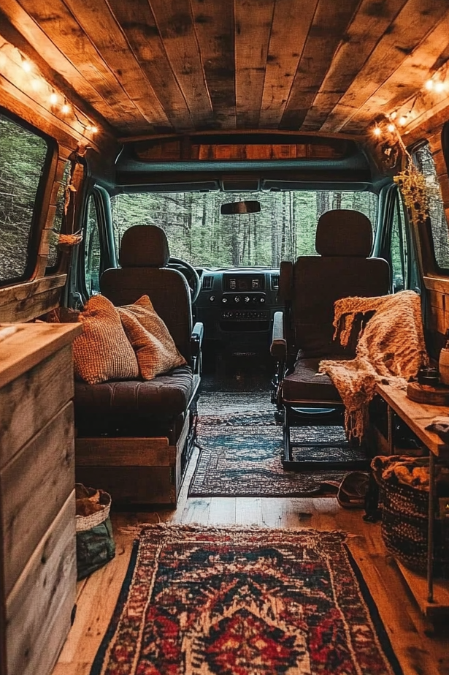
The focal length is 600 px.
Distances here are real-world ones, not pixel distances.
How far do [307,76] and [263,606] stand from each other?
2.62m

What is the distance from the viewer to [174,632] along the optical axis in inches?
91.5

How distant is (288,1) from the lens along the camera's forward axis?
2.22m

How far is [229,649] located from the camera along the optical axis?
222 centimetres

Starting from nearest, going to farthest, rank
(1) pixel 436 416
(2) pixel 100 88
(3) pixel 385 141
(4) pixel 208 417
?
1. (1) pixel 436 416
2. (2) pixel 100 88
3. (3) pixel 385 141
4. (4) pixel 208 417

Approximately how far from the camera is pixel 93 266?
566cm

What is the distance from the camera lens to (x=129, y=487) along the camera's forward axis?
3342 mm

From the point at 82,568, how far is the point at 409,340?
220 cm

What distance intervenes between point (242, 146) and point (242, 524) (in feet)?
11.6

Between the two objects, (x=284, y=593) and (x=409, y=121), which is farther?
(x=409, y=121)

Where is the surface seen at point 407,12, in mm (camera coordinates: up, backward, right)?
(1287, -2273, 725)

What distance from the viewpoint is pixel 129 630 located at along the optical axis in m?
2.34

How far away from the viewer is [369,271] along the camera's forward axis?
448 cm

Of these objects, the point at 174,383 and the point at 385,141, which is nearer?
the point at 174,383

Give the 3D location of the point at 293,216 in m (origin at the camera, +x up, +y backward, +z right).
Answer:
(2.43, -11.95, 1.38)

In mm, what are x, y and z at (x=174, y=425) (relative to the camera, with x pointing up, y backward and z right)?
(-477, -3366, -269)

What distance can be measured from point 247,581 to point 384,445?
1309 millimetres

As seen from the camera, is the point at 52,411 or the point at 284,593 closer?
the point at 52,411

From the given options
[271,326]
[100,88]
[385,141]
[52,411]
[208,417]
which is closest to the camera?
[52,411]

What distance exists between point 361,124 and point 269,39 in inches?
76.4

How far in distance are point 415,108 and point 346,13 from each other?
1286 millimetres

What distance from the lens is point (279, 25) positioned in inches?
97.2

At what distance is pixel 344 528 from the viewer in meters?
3.13
